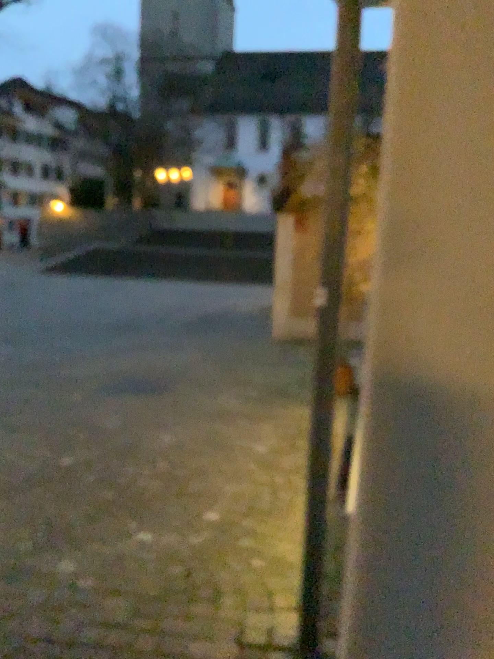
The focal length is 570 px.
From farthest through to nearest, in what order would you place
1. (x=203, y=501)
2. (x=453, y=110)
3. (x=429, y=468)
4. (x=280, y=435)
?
1. (x=280, y=435)
2. (x=203, y=501)
3. (x=429, y=468)
4. (x=453, y=110)

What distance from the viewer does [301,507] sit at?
3059 millimetres

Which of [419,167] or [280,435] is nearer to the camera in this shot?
[419,167]

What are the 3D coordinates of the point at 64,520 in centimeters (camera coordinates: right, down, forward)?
(-96, 105, 300)

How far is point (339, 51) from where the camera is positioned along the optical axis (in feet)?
4.27

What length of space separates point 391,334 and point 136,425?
13.7 ft

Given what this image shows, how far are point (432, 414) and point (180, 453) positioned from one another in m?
3.45

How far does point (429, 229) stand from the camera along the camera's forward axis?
0.68 m

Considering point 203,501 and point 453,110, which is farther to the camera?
point 203,501

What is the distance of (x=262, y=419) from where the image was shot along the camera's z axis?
4.72m

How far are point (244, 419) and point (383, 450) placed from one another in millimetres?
4038

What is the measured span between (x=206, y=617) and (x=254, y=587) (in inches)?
10.2

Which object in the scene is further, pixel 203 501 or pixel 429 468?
pixel 203 501

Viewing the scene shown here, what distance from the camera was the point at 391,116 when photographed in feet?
2.30

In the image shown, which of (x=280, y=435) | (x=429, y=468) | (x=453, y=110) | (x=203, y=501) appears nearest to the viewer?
(x=453, y=110)

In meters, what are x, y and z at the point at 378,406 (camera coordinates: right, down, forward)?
(0.18, 0.11, 0.76)

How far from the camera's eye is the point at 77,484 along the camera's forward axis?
347 cm

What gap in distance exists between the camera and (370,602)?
2.51 ft

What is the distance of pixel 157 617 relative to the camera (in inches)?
85.4

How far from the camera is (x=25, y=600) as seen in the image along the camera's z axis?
7.64ft

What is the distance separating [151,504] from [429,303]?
279 cm

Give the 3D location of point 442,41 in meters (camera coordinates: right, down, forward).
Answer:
(0.22, -0.32, 0.65)

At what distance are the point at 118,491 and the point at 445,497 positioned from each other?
9.56 ft
